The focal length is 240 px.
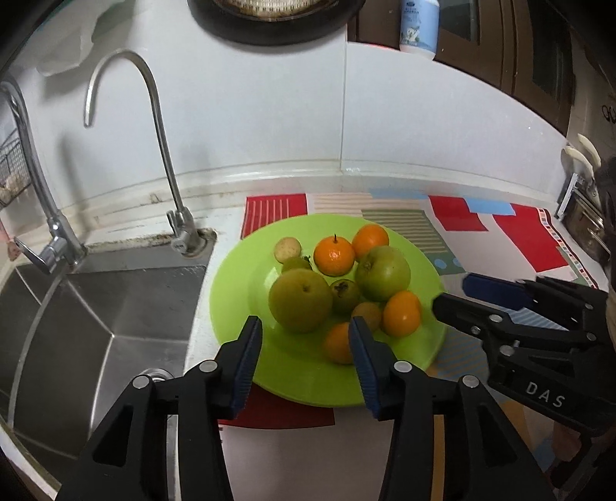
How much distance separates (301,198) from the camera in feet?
1.103

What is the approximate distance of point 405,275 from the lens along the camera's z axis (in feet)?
0.633

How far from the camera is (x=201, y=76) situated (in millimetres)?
222

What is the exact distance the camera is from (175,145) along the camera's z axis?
0.288 meters

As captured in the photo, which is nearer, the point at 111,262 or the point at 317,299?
the point at 317,299

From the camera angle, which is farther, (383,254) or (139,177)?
(139,177)

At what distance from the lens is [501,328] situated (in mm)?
79

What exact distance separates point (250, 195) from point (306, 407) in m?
0.298

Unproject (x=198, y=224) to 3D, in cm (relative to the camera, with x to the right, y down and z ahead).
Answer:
(-15.8, -5.5, 32.3)

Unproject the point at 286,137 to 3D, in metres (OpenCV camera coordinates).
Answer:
(-0.027, -0.178, 0.306)

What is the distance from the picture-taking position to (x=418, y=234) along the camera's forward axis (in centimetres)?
29.8

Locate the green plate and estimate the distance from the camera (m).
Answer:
(238, 278), 0.223 m

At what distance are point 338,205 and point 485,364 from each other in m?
0.276

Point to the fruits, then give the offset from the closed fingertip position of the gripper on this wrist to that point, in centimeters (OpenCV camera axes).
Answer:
(338, 285), offset (2.8, -1.5, 6.6)

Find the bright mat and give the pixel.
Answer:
(511, 236)

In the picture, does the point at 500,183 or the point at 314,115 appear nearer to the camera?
the point at 314,115

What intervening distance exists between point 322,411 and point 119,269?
336 millimetres

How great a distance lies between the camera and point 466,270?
24.9 centimetres

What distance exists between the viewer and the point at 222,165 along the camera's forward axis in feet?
1.065

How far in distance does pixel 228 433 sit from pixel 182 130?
36.8cm

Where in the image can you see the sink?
(97,308)
